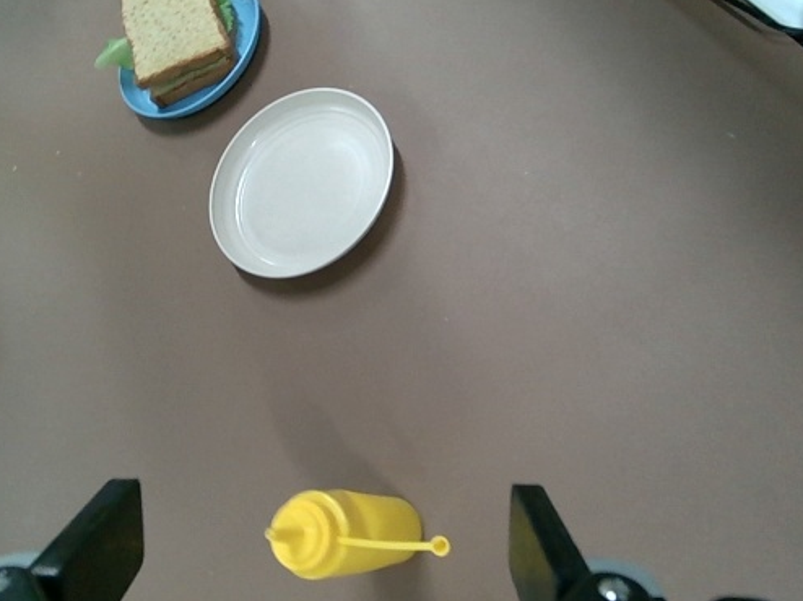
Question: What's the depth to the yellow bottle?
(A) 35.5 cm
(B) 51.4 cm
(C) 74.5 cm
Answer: A

